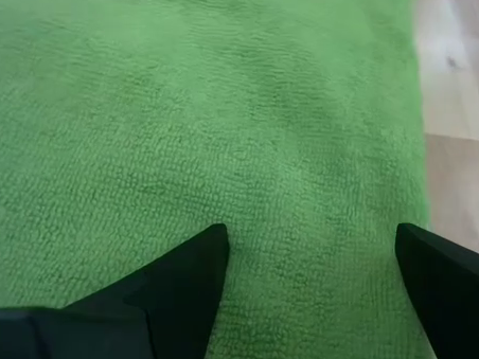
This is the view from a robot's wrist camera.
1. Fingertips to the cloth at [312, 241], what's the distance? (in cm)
0.2 cm.
